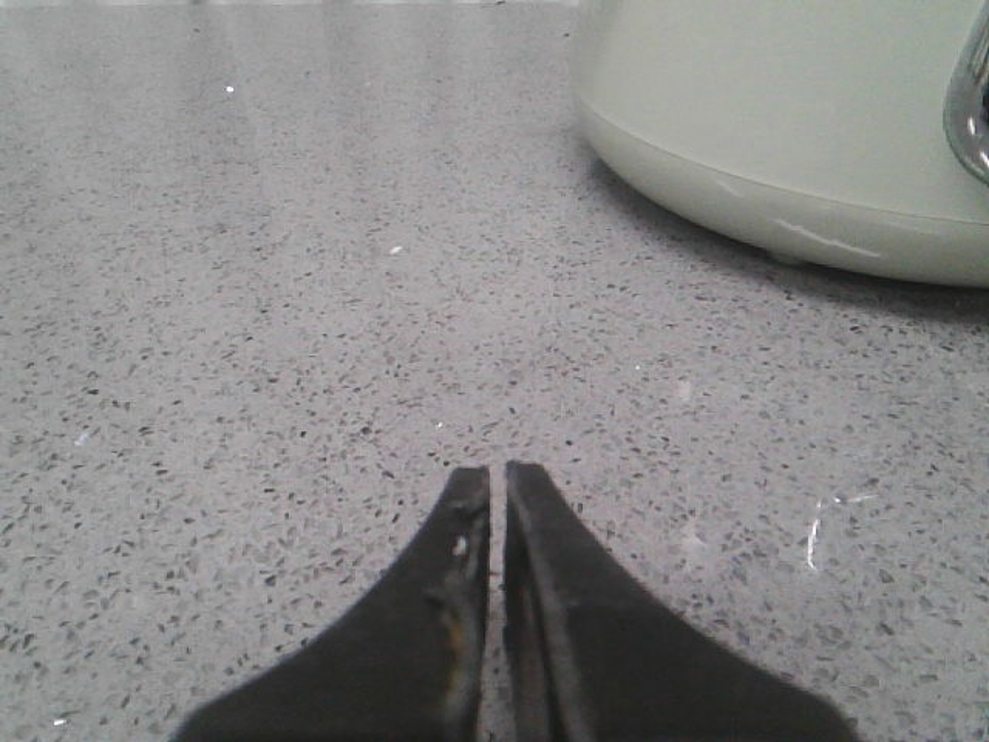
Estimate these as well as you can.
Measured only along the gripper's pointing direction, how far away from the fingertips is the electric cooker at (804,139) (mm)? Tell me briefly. About 130 millimetres.
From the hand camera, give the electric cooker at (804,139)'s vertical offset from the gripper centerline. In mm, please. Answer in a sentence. Nudge it 48 millimetres up.
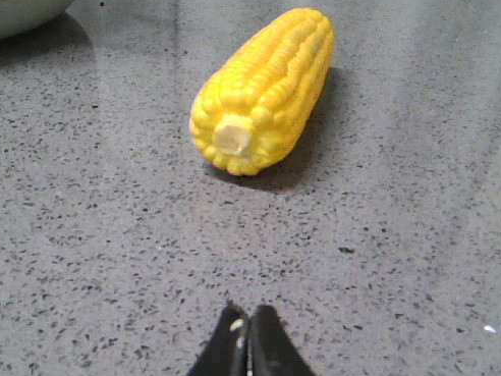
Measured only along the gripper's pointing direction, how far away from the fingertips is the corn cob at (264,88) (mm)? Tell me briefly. About 111 millimetres.
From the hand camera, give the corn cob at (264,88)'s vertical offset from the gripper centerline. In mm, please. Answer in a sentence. Nudge it 44 millimetres up.
